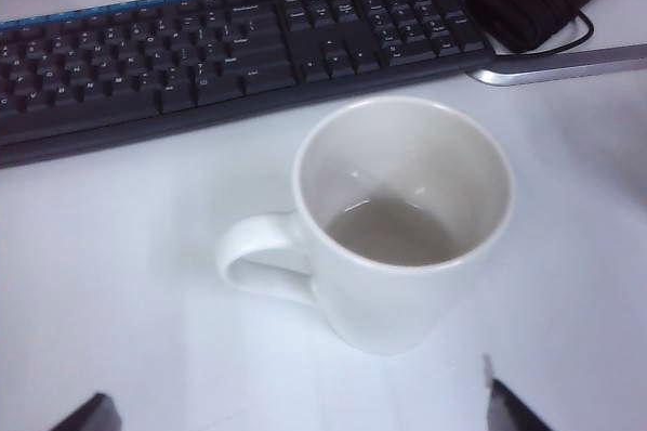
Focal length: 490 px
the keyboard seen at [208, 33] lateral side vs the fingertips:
left
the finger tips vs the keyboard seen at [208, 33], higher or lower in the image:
lower
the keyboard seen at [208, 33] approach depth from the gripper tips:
32.9 cm
